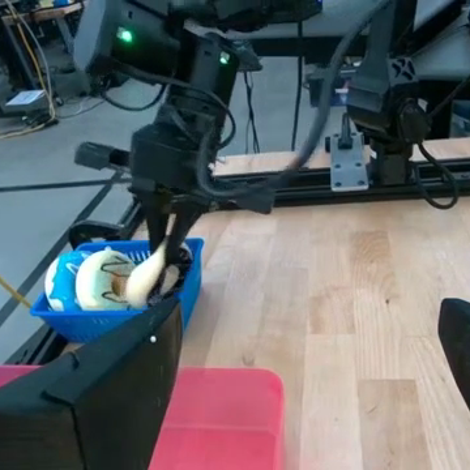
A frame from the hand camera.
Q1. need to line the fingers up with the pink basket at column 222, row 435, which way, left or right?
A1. left

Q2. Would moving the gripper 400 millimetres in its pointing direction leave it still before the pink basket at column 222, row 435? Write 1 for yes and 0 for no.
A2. 0

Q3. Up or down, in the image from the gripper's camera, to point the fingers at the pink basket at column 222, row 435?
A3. down

